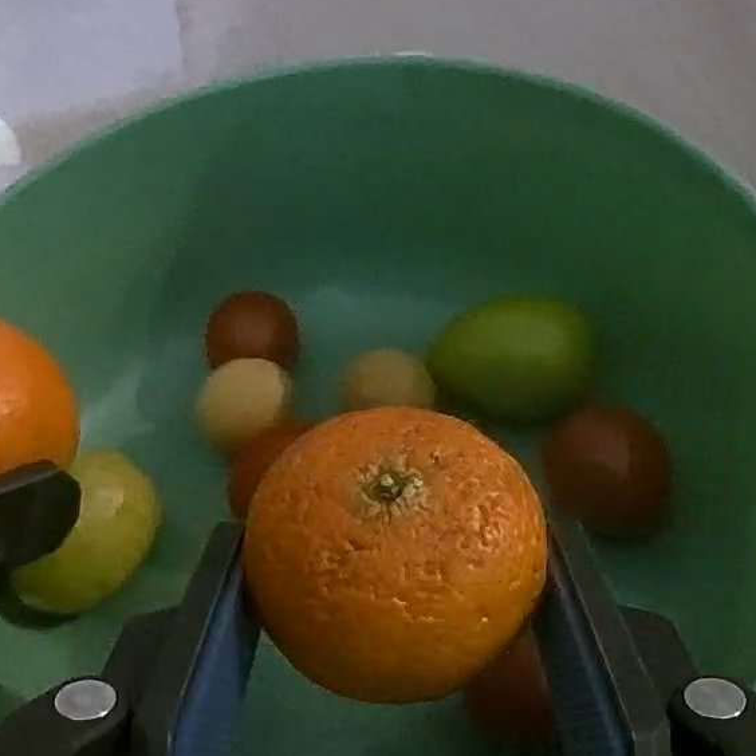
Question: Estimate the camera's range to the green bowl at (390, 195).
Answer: around 22.9 cm

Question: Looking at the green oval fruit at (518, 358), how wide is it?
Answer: around 4.3 cm

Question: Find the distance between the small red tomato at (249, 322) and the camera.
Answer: around 23.1 cm

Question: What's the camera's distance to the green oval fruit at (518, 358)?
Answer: around 20.5 cm

